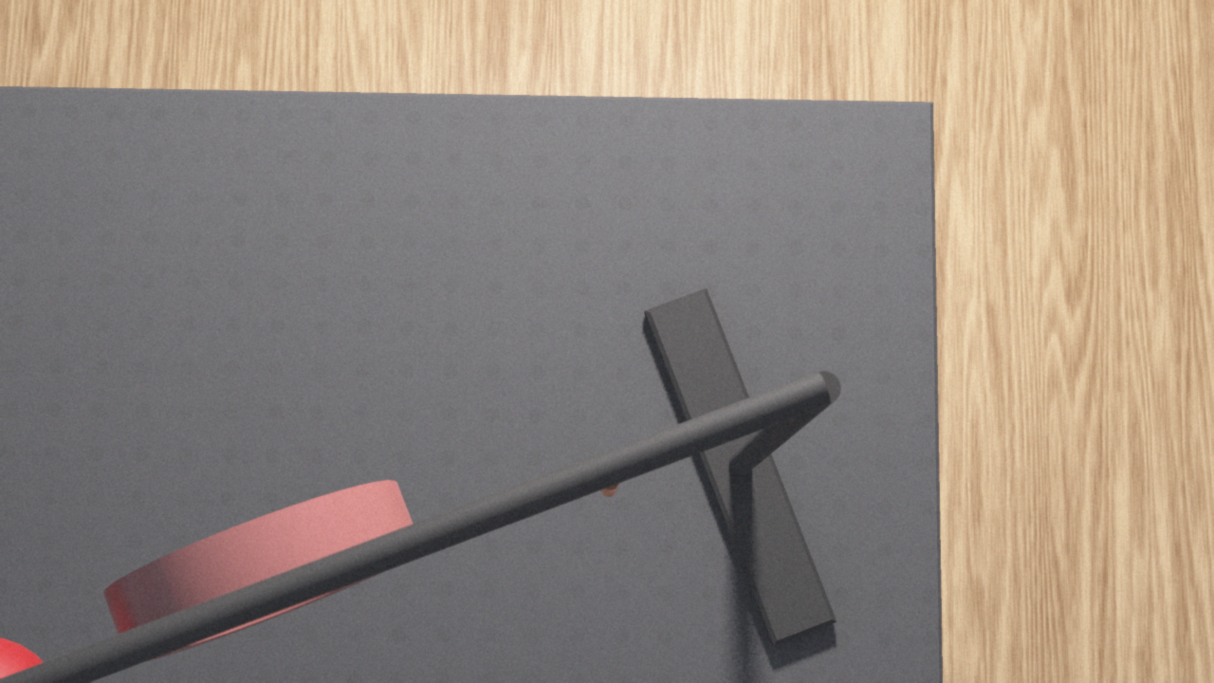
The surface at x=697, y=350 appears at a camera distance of 835 mm.
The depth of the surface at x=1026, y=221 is 1493 mm.
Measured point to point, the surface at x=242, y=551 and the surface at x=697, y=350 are 320 mm apart.
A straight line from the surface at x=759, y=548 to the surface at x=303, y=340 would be 226 mm long.
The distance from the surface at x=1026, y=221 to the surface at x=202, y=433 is 849 mm.
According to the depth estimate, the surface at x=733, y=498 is 826 mm from the camera.
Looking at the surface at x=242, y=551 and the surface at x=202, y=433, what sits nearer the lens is the surface at x=242, y=551.
